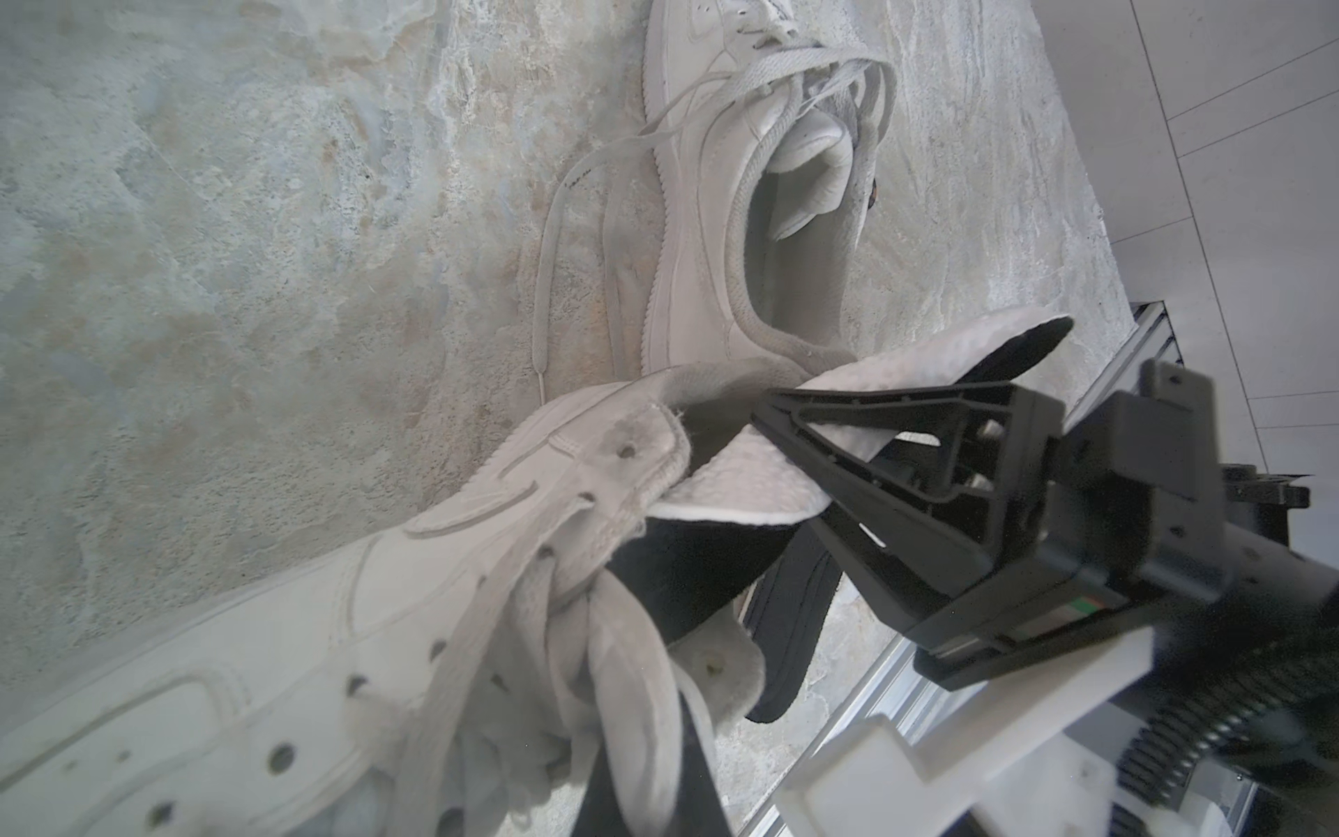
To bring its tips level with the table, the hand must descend seventeen centimetres.
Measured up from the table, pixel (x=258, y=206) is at zero centimetres.
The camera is twenty-six centimetres above the table.
